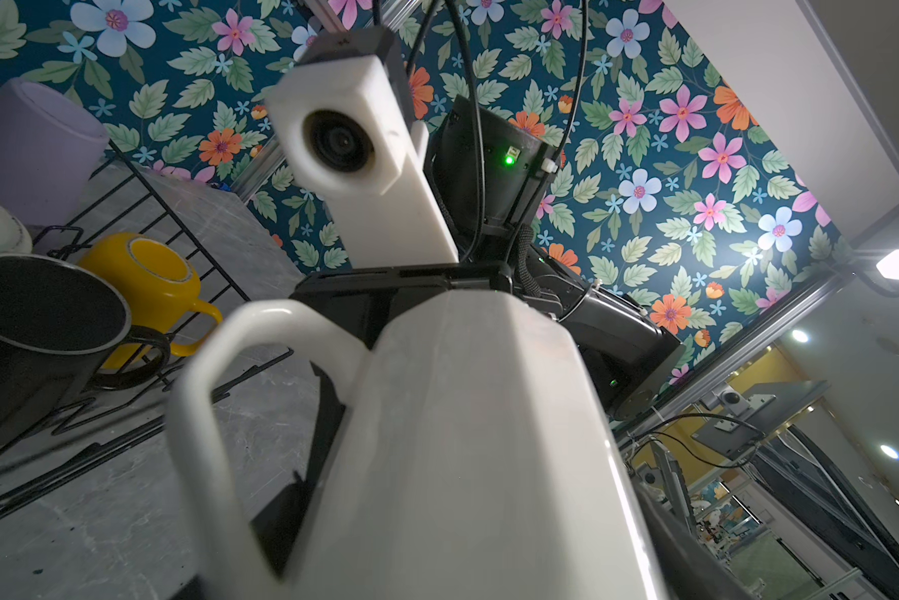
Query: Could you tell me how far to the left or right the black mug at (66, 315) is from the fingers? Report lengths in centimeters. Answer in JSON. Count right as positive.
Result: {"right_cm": -26}
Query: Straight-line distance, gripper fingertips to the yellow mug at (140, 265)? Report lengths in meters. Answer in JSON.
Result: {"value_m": 0.35}
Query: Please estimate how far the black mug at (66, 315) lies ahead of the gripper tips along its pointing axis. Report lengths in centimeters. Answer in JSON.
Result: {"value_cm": 14}
